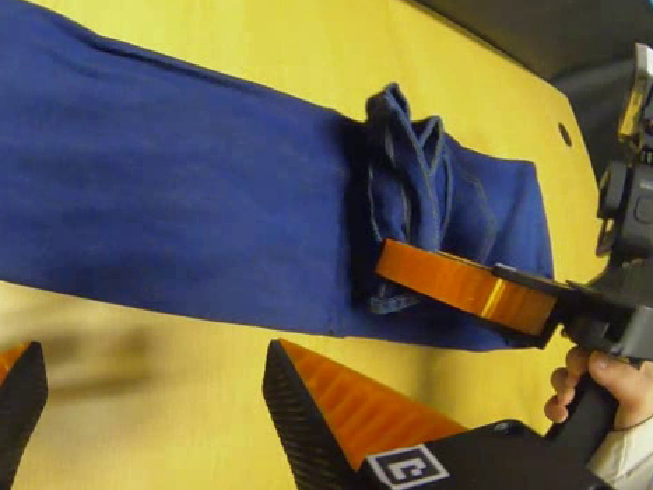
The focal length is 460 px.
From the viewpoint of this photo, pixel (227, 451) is 26 centimetres away.
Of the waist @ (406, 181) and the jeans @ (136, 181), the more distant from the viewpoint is the waist.
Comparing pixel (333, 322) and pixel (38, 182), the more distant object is pixel (333, 322).
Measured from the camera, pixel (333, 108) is 39 centimetres away.
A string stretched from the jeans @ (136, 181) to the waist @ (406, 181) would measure 19 centimetres.
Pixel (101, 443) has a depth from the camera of 22 centimetres.
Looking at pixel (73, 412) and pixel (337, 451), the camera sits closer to pixel (337, 451).
